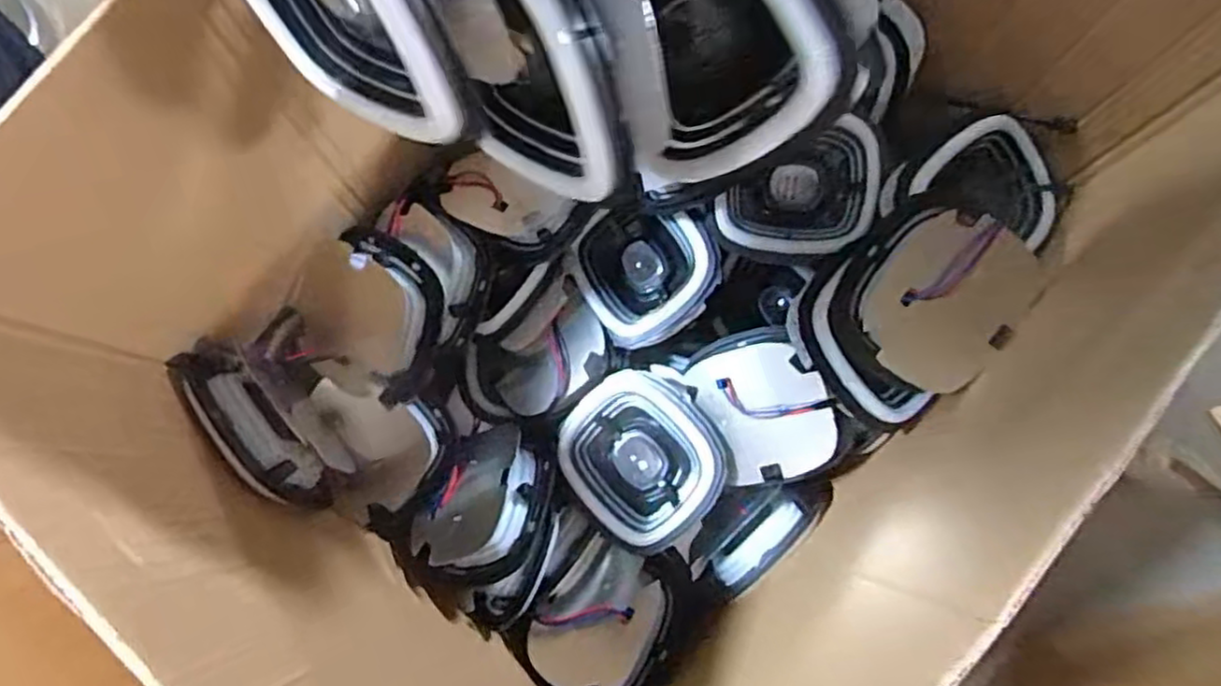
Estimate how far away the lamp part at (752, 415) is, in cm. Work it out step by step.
Endpoints: (731, 335), (799, 479)
Actual size ≈ 13.1 cm
Size in the image = √((799 - 731)² + (479 - 335)²) = 159 px
Focal length ≈ 710 px
Distance from the camera = focal length × actual size / size in the image = 710 × 13.1 / 159 = 58.5 cm
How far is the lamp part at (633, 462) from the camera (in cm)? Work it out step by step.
Endpoints: (588, 393), (698, 522)
Actual size ≈ 14.9 cm
Size in the image = √((698 - 588)² + (522 - 393)²) = 170 px
Distance from the camera = focal length × actual size / size in the image = 710 × 14.9 / 170 = 62.2 cm
